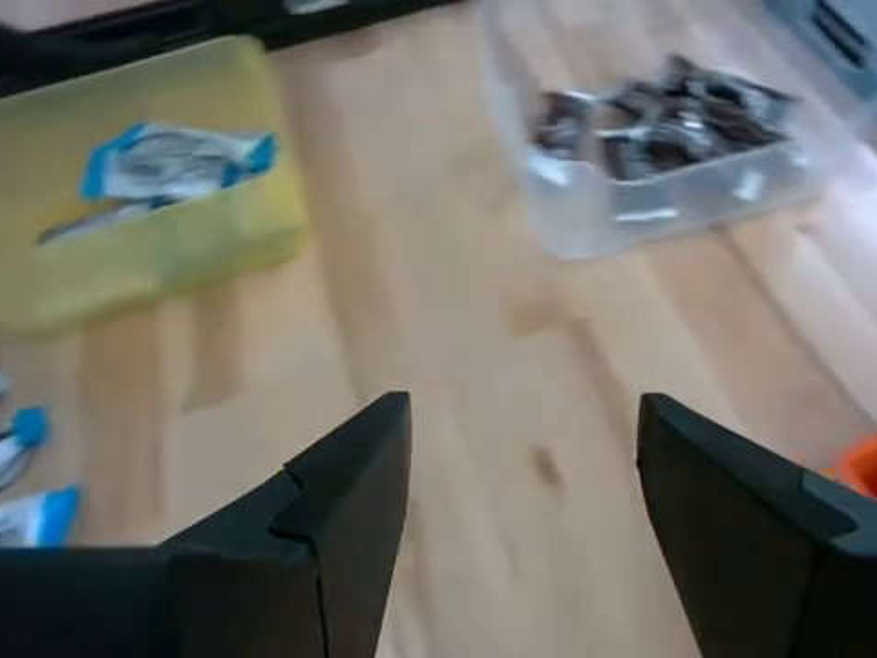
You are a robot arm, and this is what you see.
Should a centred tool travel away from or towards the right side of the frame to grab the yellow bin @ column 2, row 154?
Away from.
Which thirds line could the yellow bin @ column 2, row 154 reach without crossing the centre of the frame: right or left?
Left.
